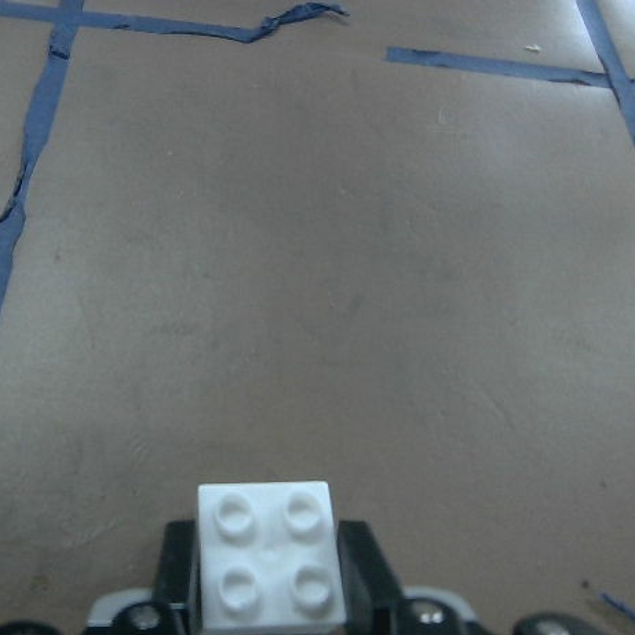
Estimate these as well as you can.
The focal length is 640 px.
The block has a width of 3.1 cm.
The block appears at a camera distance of 14.3 cm.
